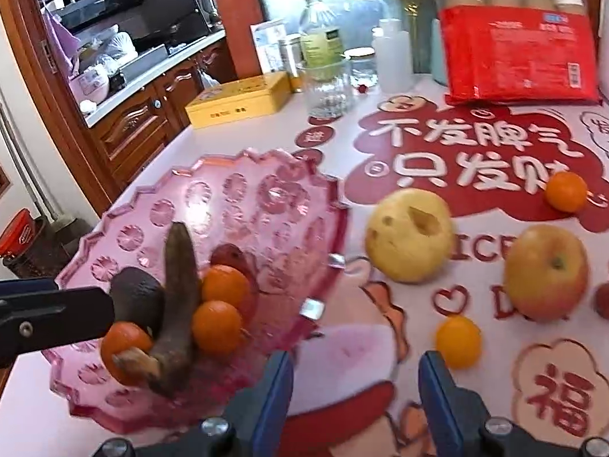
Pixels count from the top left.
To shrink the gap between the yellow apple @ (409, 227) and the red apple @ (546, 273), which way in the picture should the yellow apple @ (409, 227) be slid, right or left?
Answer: right
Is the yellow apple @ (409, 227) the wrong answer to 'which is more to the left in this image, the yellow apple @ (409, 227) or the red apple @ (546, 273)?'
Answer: no
